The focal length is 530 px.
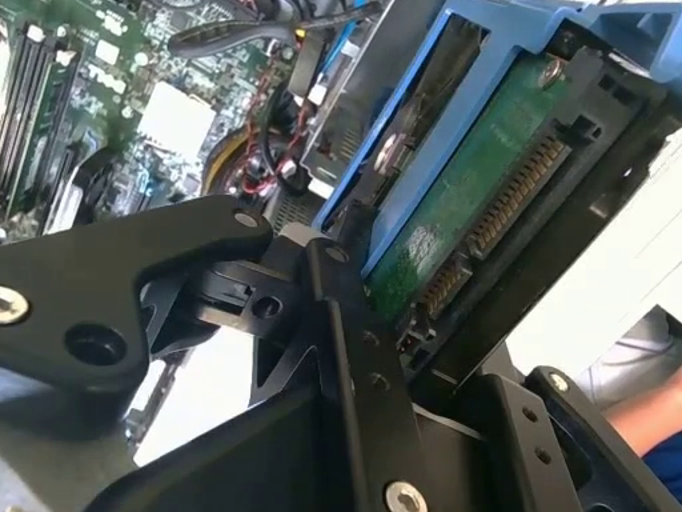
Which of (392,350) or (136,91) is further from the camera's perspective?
(136,91)

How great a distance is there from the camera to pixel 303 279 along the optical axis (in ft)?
0.360

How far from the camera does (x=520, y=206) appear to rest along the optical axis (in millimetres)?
94

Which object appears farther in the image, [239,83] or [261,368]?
[239,83]

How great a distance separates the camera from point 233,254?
0.346ft

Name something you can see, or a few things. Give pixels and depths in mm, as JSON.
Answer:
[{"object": "disk", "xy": [480, 204], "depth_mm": 101}]

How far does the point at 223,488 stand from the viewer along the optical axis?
63 mm

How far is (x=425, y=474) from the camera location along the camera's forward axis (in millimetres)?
69

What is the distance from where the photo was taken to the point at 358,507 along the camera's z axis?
0.200 ft

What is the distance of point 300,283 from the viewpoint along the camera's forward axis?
0.363 feet

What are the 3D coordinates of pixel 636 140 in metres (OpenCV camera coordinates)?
(0.048, -0.019, 0.083)

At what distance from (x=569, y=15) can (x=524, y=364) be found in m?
0.476

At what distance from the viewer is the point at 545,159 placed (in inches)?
3.60

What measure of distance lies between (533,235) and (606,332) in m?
0.474

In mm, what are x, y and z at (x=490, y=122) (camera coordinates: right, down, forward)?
(32, -29, 112)

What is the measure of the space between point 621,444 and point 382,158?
0.106 metres

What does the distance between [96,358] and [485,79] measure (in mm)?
96

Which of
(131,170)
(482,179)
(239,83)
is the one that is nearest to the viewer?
(482,179)
